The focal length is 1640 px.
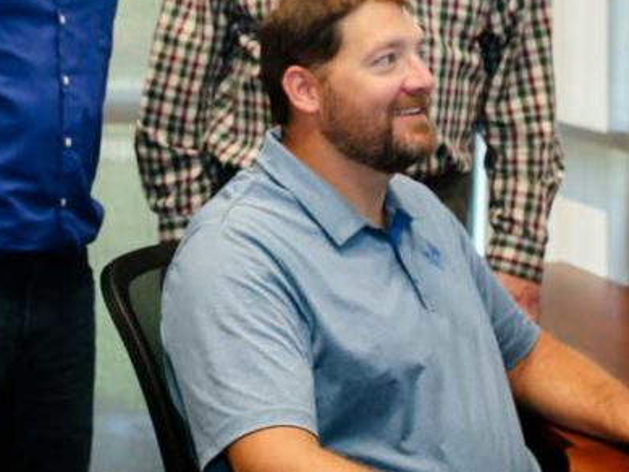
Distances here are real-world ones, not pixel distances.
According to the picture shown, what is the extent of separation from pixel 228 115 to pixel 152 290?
2.64 ft

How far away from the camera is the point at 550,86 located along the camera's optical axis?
291 centimetres

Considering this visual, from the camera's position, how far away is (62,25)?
245cm

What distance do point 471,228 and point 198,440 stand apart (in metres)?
2.80

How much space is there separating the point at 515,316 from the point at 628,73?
5.57ft

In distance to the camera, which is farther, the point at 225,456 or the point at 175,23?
the point at 175,23

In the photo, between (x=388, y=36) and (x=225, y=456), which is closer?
(x=225, y=456)

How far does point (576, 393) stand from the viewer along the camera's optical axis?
212 centimetres

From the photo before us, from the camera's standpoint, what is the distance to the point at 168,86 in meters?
2.75

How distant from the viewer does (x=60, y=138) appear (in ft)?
8.09

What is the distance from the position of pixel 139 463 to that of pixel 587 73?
1.57m

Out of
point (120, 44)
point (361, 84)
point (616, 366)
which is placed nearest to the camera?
point (361, 84)

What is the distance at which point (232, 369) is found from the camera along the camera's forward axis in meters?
1.79

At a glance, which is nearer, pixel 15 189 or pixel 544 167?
pixel 15 189

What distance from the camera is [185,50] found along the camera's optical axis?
276 cm

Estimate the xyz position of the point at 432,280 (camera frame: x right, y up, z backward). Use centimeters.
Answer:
(15, -5, -206)

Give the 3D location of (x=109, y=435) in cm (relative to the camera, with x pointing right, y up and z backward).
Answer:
(-55, -53, -441)

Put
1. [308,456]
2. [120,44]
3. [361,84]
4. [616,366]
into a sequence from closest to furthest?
[308,456] < [361,84] < [616,366] < [120,44]

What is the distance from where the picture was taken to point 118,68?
170 inches

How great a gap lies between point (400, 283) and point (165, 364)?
11.9 inches

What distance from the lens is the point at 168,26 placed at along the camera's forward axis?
2.78 meters

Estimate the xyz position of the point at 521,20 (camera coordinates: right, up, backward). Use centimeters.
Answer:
(36, 38, -288)

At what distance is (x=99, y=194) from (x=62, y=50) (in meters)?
1.83
